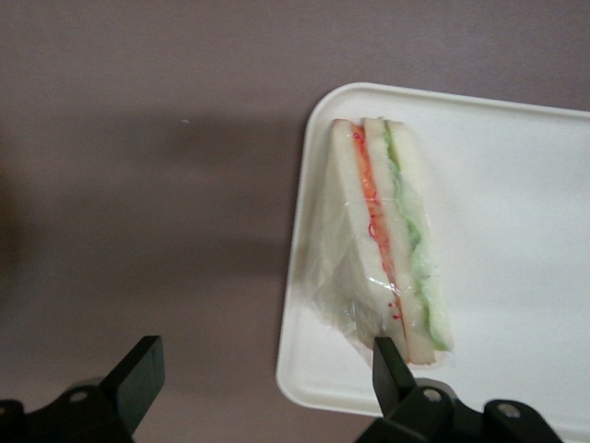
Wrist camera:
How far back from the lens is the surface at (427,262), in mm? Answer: 255 mm
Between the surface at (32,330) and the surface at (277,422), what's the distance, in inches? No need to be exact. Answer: 9 in
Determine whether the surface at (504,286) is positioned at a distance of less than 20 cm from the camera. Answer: No
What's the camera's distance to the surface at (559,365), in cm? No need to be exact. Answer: 30 cm
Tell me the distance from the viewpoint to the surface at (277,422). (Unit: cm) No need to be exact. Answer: 34 cm
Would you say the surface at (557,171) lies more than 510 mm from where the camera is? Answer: No
